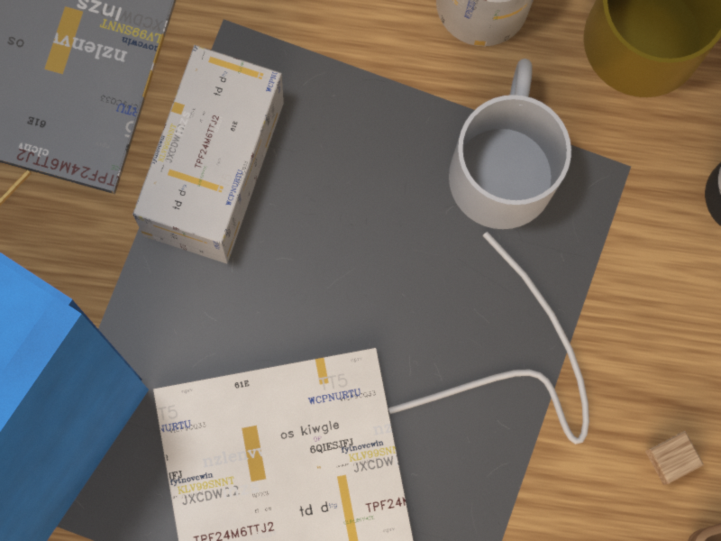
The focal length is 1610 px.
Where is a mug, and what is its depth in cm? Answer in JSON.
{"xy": [509, 157], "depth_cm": 115.7}
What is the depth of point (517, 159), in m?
1.156
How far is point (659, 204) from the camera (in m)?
1.158
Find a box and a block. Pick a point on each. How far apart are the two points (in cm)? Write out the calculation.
Box: at (210, 154), depth ≈ 108.0 cm
Block: at (674, 458), depth ≈ 110.6 cm
Difference in the image plane ≈ 37.9 cm
Depth difference = 110.6 - 108.0 = 2.6 cm
Straight-line distance = √(difference in the image plane² + depth difference²) = √(37.9² + 2.6²) = 38.0 cm
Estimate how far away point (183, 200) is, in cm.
107.3
